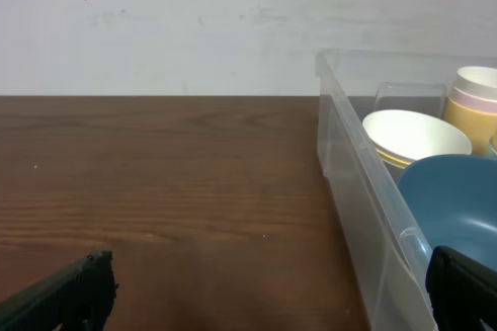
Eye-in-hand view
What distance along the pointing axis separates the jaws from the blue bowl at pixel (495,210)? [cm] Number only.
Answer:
16.1
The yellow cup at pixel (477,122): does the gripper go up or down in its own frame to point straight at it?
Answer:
down
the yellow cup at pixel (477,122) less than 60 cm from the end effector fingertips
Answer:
Yep
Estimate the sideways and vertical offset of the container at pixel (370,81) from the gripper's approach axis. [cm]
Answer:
right: 13.9, down: 3.7
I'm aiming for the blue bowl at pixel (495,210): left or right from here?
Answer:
right
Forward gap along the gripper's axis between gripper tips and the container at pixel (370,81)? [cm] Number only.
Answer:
35.5
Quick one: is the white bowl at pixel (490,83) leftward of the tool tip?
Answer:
Nope
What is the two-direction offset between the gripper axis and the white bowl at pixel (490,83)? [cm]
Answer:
right: 27.3, down: 2.9
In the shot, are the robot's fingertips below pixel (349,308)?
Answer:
Nope
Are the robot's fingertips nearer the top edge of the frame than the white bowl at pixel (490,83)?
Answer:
Nope
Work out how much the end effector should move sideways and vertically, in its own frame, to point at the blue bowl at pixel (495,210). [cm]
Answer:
right: 20.1, down: 9.9
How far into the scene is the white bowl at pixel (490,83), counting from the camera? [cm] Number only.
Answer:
39.4
